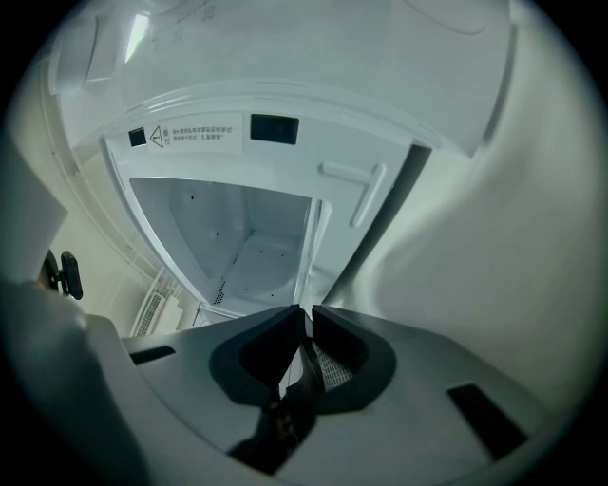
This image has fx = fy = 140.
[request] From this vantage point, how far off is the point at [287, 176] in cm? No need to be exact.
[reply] about 7 cm
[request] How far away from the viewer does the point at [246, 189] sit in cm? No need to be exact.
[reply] about 35 cm
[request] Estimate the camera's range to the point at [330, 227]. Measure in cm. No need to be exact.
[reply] about 9 cm
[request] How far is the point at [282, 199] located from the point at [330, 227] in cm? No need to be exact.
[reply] about 31 cm
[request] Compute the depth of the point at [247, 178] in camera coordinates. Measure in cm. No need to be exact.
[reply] about 7 cm
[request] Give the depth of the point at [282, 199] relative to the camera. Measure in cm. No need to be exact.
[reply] about 38 cm
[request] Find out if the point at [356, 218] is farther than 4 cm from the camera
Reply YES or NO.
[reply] YES
